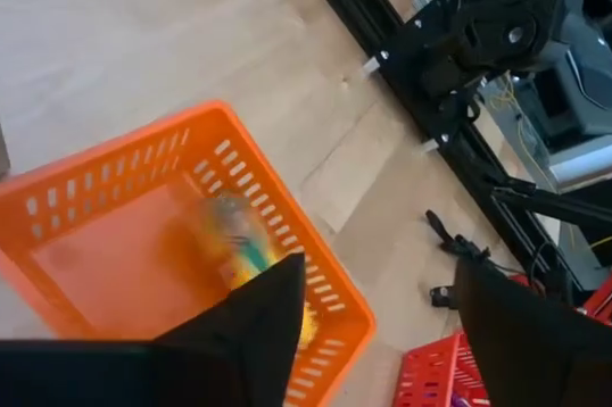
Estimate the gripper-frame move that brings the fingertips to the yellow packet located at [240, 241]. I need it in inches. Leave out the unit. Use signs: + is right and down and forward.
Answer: (-2.9, 1.6, 4.2)
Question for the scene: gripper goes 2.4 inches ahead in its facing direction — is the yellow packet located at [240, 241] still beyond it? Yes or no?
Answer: Yes.
